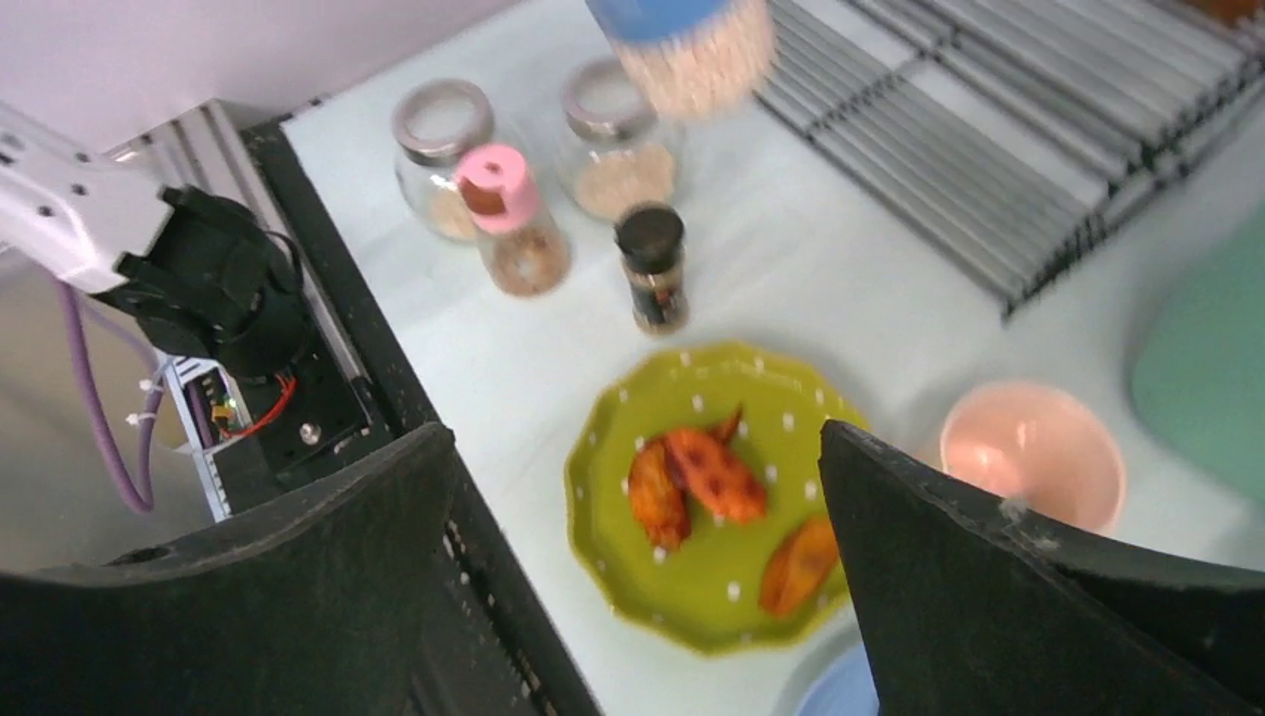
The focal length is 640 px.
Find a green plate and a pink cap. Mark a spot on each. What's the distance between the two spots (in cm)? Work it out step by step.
Green plate: pixel (686, 592), depth ≈ 38.1 cm
Pink cap: pixel (494, 175), depth ≈ 40.6 cm
Difference across the image ≈ 28.2 cm
Depth difference = 40.6 − 38.1 = 2.5 cm
Straight-line distance = √(difference across the image² + depth difference²) = √(28.2² + 2.5²) = 28.3 cm
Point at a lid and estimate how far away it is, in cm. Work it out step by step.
Location: (440, 120)
Edge pixels: (403, 148), (483, 93)
Size in the image = √((483 − 403)² + (148 − 93)²) = 97 px
True size ≈ 6.7 cm
Distance from the camera = focal length × true size ÷ size in the image = 640 × 6.7 ÷ 97 = 44.2 cm
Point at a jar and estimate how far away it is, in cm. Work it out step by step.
Location: (524, 249)
Edge pixels: (474, 149), (544, 291)
Size in the image = √((544 − 474)² + (291 − 149)²) = 158 px
True size ≈ 11.4 cm
Distance from the camera = focal length × true size ÷ size in the image = 640 × 11.4 ÷ 158 = 46.2 cm
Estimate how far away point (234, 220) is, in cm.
38.2
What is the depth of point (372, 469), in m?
0.108
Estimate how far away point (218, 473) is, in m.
0.447
